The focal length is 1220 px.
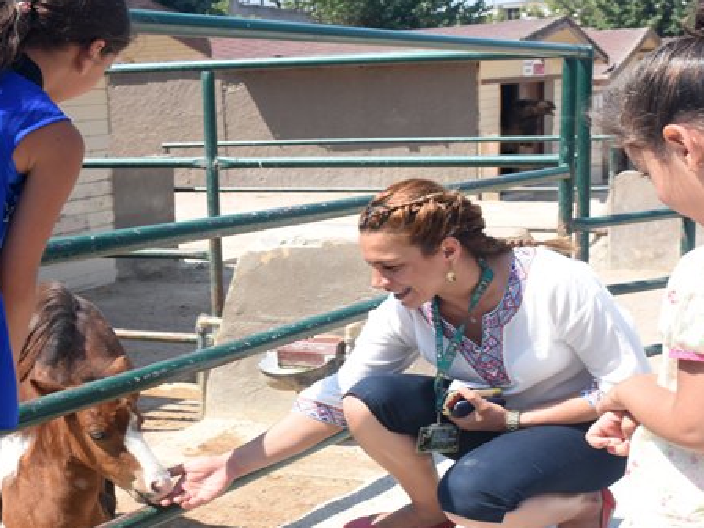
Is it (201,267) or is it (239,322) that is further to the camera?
(201,267)

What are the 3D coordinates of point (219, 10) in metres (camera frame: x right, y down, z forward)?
(-4.58, -8.76, 41.91)

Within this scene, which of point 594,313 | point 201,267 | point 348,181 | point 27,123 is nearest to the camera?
point 27,123

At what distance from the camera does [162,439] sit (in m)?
5.66

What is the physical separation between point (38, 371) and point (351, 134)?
1554 centimetres

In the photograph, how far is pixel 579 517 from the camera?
103 inches

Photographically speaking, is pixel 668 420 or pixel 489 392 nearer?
pixel 668 420

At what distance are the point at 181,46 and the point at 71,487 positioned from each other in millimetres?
16177

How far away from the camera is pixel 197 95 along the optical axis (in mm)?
19848

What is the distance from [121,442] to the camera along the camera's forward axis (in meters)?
3.38

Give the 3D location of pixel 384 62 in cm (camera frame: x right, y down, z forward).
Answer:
(13, -83, 502)

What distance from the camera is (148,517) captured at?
8.34ft

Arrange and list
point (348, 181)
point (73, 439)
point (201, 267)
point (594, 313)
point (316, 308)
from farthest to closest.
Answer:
point (348, 181) > point (201, 267) > point (316, 308) > point (73, 439) > point (594, 313)

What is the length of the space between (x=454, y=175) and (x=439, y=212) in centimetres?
1606

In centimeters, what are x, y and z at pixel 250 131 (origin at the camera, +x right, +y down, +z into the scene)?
(-169, -222, 2028)

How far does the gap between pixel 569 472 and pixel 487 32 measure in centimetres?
1955

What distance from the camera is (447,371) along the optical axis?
2.63 meters

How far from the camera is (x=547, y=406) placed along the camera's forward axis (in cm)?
257

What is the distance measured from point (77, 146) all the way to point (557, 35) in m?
20.6

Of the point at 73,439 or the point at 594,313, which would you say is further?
the point at 73,439

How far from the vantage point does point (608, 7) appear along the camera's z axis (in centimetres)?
4232

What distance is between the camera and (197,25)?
260cm

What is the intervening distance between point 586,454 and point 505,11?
218 ft
